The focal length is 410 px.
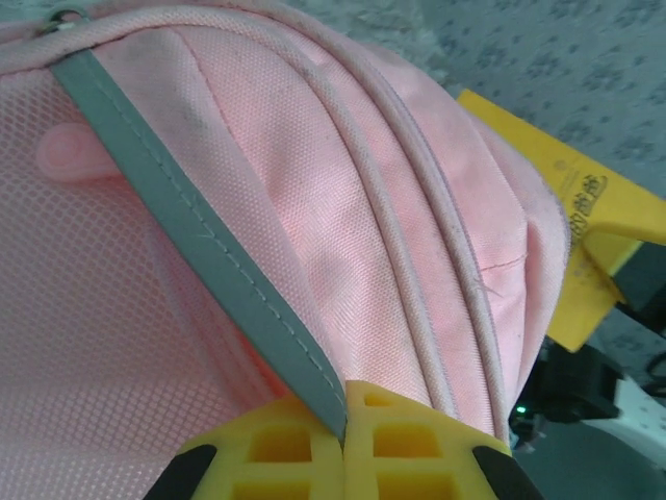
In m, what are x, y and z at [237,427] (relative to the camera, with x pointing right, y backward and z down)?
(-0.017, -0.069, 0.030)

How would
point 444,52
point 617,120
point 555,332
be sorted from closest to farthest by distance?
point 555,332, point 617,120, point 444,52

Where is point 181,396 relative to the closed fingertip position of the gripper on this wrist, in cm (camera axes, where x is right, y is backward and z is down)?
(-3.8, -0.1, -0.1)

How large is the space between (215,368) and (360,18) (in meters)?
0.59

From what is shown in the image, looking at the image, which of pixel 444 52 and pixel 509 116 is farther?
pixel 444 52

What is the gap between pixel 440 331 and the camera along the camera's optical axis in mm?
132

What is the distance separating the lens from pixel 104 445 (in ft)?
0.30

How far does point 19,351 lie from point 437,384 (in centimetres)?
10.6

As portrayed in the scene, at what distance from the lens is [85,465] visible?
91 millimetres

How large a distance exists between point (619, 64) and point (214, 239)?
70.1 cm

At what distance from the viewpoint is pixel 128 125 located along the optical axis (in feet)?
0.24

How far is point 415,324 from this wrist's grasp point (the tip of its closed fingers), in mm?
37

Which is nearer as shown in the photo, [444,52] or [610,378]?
[610,378]

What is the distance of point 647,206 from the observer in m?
0.32

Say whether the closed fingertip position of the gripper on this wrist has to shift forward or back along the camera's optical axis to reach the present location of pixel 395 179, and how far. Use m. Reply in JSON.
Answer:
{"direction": "forward", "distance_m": 0.038}

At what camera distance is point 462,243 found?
13.4cm

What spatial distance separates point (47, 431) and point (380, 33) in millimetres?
611

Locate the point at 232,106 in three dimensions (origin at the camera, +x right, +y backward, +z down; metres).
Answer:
(-0.027, -0.103, -0.036)

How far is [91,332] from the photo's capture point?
0.302 ft

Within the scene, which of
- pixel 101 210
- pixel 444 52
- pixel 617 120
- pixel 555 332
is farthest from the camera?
pixel 444 52

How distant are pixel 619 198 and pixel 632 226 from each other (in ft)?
0.08

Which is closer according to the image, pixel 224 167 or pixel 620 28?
pixel 224 167

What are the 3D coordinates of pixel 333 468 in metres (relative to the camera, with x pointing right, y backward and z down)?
(-0.001, -0.058, 0.031)

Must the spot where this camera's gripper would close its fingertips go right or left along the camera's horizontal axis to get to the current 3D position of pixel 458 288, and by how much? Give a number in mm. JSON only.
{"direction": "right", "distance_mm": 39}

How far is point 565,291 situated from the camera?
34.2cm

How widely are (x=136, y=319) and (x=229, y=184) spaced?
0.123ft

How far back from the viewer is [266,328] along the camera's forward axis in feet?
0.23
